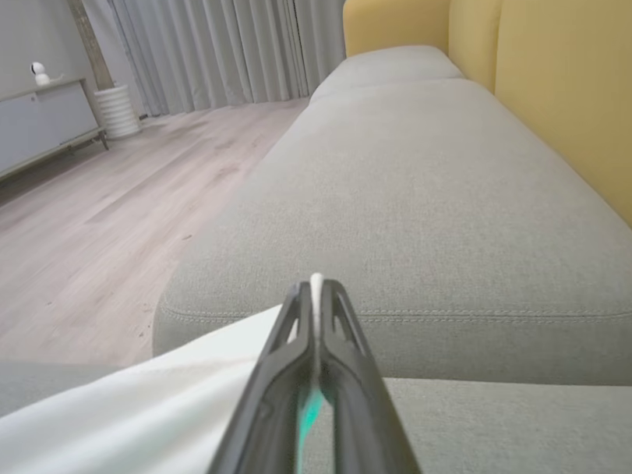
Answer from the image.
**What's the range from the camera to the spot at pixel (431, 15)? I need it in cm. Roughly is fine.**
From the lens, the spot at pixel (431, 15) is about 212 cm away.

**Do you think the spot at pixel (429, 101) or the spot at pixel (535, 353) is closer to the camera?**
Of the spot at pixel (429, 101) and the spot at pixel (535, 353), the one in front from the camera's view is the spot at pixel (535, 353).

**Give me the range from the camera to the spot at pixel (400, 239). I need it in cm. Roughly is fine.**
Along the camera's viewing axis, the spot at pixel (400, 239) is 42 cm out.

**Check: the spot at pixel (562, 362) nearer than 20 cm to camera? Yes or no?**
No.

